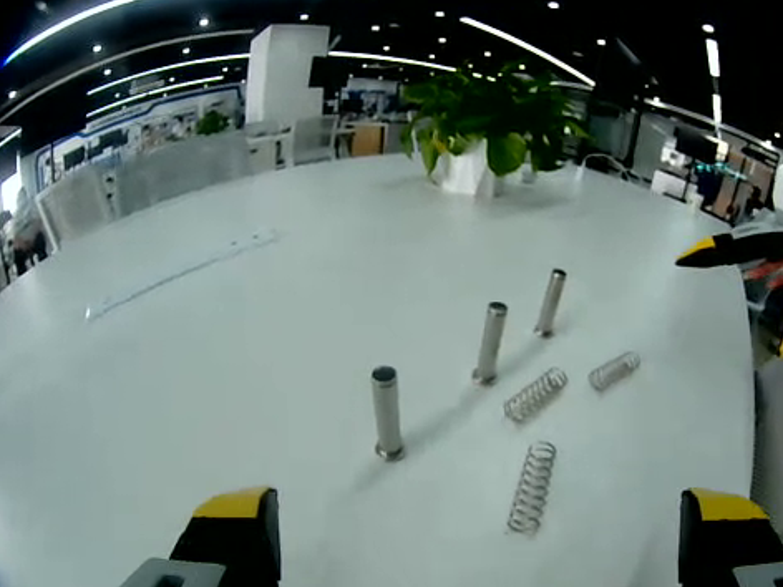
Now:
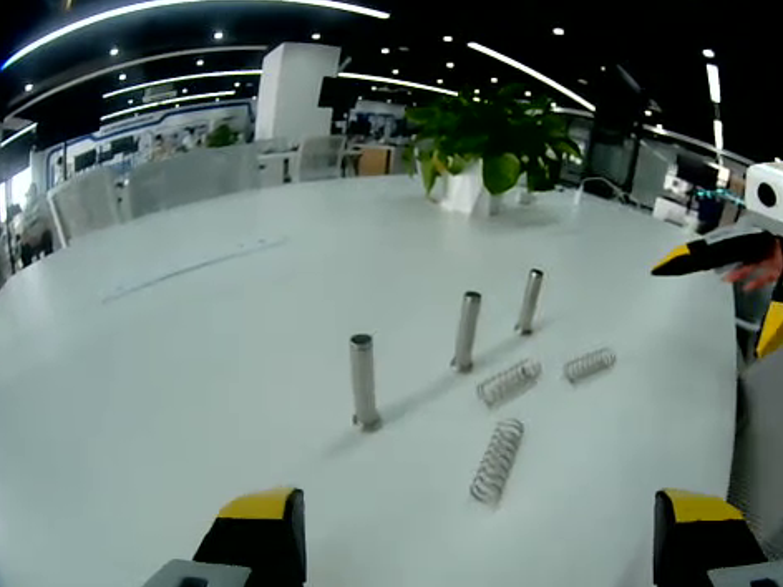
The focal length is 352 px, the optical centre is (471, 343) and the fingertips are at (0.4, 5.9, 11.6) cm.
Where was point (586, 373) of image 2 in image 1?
[611, 380]
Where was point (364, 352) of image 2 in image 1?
[388, 388]
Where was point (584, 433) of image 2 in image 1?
[614, 448]
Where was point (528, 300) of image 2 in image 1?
[549, 302]
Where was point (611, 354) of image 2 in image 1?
[635, 357]
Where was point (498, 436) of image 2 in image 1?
[532, 463]
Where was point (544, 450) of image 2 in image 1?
[575, 468]
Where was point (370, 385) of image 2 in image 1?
[395, 417]
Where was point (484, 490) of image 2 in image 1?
[521, 522]
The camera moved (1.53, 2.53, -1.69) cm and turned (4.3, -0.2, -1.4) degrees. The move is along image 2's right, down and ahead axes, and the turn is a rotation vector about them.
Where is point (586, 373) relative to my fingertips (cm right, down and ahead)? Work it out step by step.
Match in image 1: (611, 380)
Lens distortion: small
Without the rotation = (611, 380) rotated by (-4.3, 0.2, 1.4) degrees = (613, 411)
Shift in y = 411 − 373 = 38 px
Pixels from centre = 411 − 343 = 68 px
Depth = (focal length × move down − pixels from centre × move ahead) ÷ shift = (352 × 2.53 − 68 × (-1.69)) ÷ 38 = (890.56 − (-114.92)) ÷ 38 = 1005.48 ÷ 38 = 26.5 cm
Right of the camera ≈ 9.0 cm
Down from the camera ≈ 2.4 cm
From the fingertips = (right, down, depth) − fingertips = (9.0, 2.4, 26.5) − (0.4, 5.9, 11.6) = (8.6, -3.5, 14.9) cm
Would the fingertips close on that exact spot? no
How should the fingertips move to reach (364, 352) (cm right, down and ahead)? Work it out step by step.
Match in image 1: (388, 388)
Lens distortion: small
Without the rotation = (388, 388) rotated by (-4.3, 0.2, 1.4) degrees = (387, 413)
Shift in y = 413 − 352 = 61 px
Pixels from centre = 413 − 343 = 70 px
Depth = (focal length × move down − pixels from centre × move ahead) ÷ shift = (352 × 2.53 − 70 × (-1.69)) ÷ 61 = (890.56 − (-118.3)) ÷ 61 = 1008.86 ÷ 61 = 16.5 cm
Right of the camera ≈ -5.2 cm
Down from the camera ≈ 0.4 cm
From the fingertips = (right, down, depth) − fingertips = (-5.2, 0.4, 16.5) − (0.4, 5.9, 11.6) = (-5.6, -5.5, 4.9) cm
Would the fingertips close on that exact spot? no
